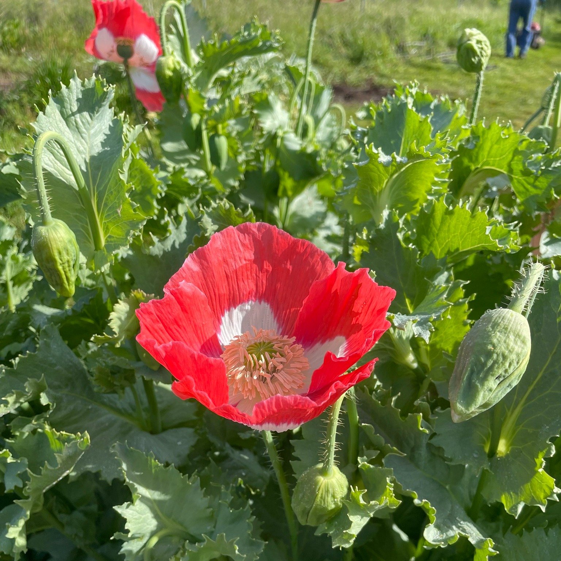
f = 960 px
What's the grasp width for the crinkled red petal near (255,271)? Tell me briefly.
Something like 64 mm.
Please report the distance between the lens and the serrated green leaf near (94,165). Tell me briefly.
I'd estimate 465 mm.
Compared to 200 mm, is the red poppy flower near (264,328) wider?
nope
